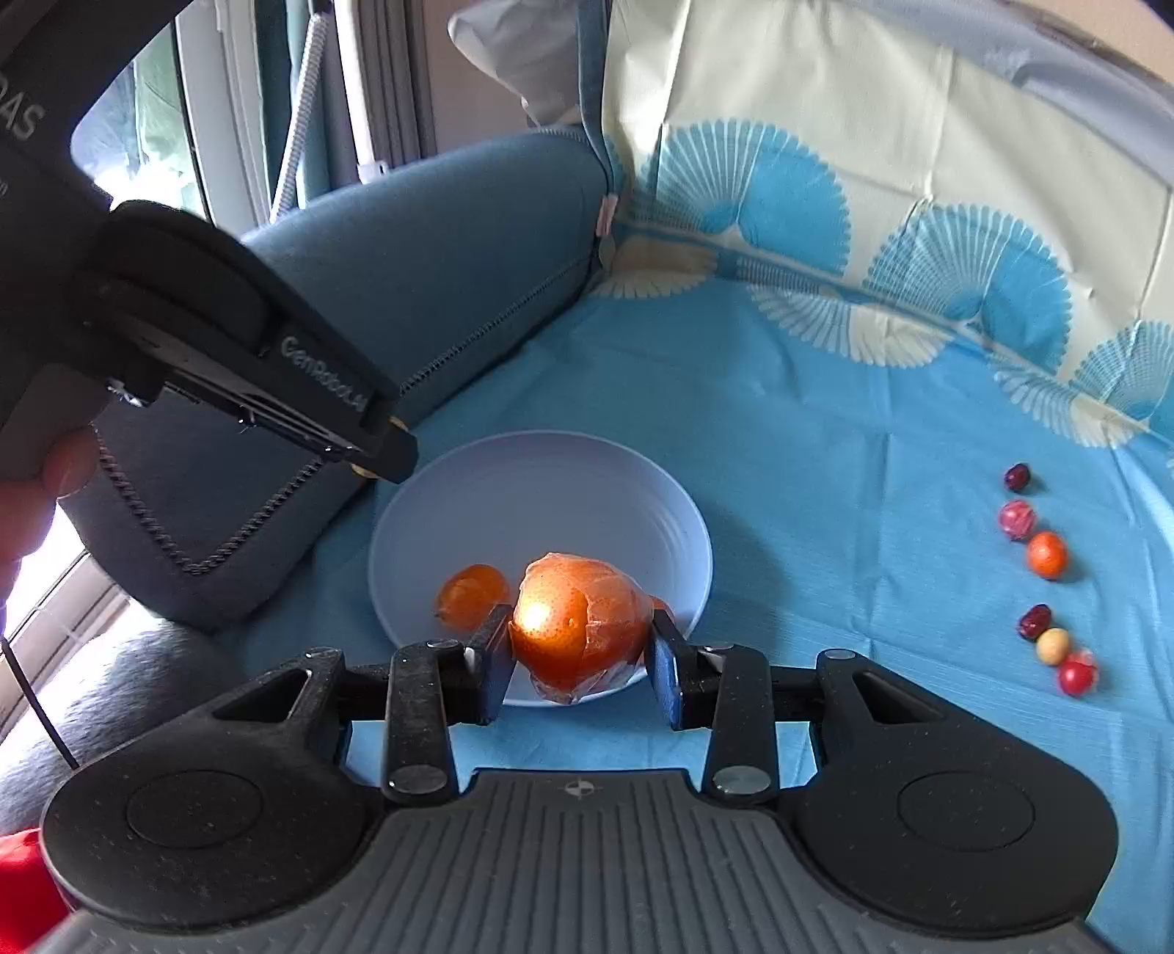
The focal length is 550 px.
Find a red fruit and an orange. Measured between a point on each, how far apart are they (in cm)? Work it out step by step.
Red fruit: pixel (1037, 617), depth: about 27.5 cm
Orange: pixel (478, 588), depth: about 28.7 cm
Gap across the image: about 36.9 cm
Depth gap = 28.7 - 27.5 = 1.2 cm
Distance = sqrt(gap across the image^2 + depth gap^2) = sqrt(36.9^2 + 1.2^2) = 36.9 cm
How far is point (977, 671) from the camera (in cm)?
27.2
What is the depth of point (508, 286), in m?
0.486
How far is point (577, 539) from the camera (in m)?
0.344
